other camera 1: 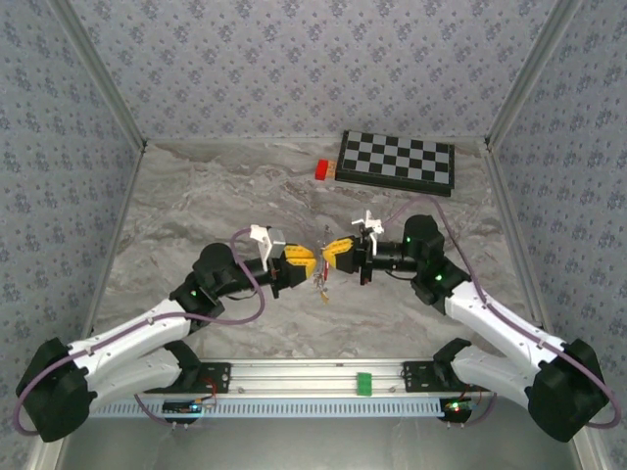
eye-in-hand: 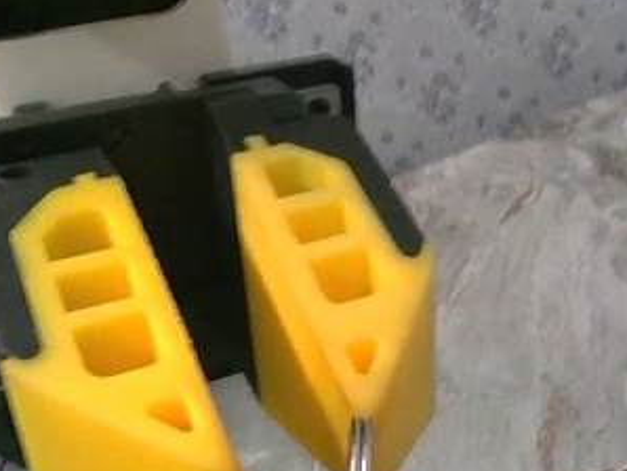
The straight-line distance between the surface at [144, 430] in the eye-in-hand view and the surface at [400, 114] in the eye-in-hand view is 664 mm.
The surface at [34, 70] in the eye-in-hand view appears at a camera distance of 160 mm.
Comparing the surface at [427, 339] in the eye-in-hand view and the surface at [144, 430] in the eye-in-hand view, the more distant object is the surface at [427, 339] in the eye-in-hand view.
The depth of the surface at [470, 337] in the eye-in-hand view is 515 mm.
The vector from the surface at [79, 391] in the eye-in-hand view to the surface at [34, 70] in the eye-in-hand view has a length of 75 mm.
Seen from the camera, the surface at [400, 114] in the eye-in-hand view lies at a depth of 750 mm.
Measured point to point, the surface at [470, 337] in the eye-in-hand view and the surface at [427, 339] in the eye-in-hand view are 394 mm apart.
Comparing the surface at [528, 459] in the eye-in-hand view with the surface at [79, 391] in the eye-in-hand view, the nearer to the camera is the surface at [79, 391] in the eye-in-hand view.
